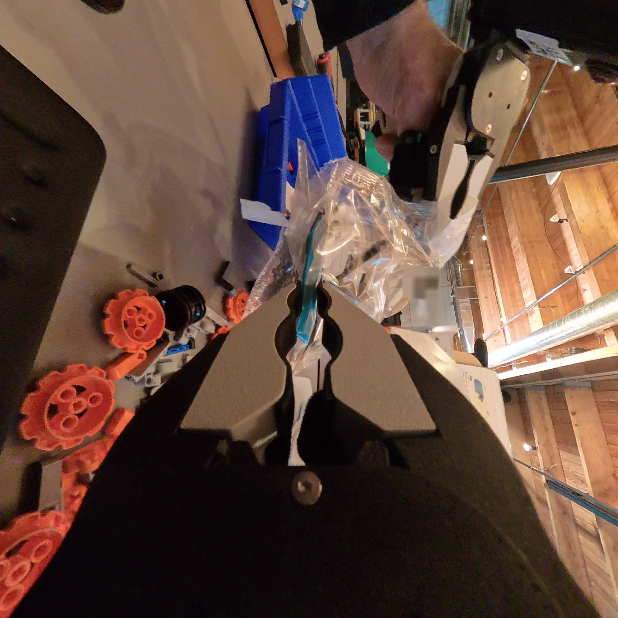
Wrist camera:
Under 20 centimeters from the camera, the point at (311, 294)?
Yes.
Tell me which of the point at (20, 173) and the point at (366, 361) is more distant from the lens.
The point at (20, 173).
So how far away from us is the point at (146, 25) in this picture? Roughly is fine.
~19 centimeters.
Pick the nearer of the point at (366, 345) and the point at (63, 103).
The point at (366, 345).
